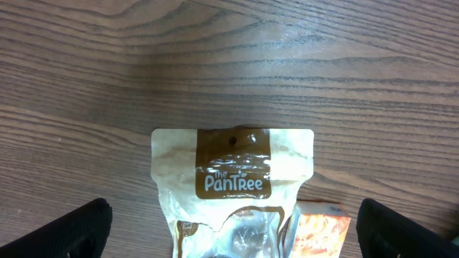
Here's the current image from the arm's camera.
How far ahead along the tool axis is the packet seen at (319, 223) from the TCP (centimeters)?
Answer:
about 9.4cm
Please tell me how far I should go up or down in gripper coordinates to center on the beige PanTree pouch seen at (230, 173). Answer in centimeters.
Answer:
down 5.7cm
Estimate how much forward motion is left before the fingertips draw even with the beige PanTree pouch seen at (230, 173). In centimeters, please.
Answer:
about 10.3cm
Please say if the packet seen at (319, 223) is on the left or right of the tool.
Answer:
right
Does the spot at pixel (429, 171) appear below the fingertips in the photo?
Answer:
no
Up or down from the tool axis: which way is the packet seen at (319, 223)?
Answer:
down
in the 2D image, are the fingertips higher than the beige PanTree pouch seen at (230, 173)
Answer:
no
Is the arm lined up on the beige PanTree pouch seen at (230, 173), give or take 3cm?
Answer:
no
